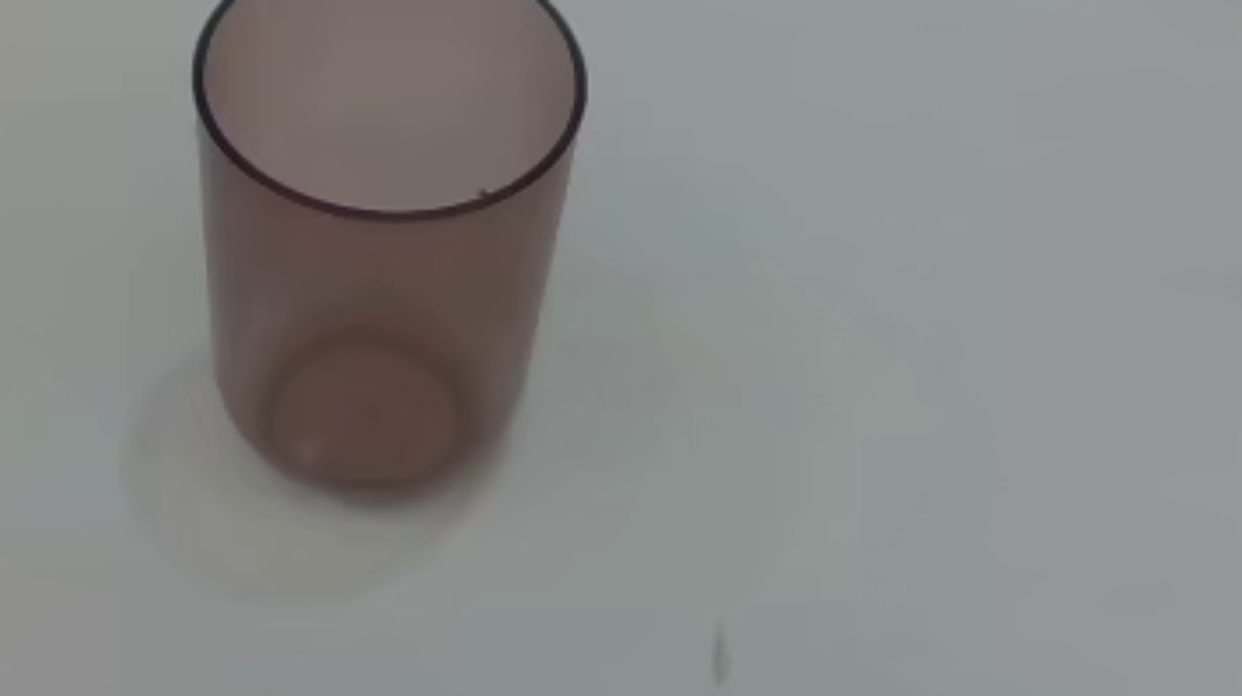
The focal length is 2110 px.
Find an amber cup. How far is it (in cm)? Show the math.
Pixel: (386, 82)
Opposite edges: (208, 229), (560, 203)
Size in the image = sqrt((560 - 208)^2 + (229 - 203)^2) = 353 px
Real size: about 6.0 cm
Distance from the camera = focal length * real size / size in the image = 2110 * 6.0 / 353 = 35.9 cm
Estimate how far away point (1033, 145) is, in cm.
48.1
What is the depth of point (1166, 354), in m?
0.444
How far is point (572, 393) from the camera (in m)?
0.431
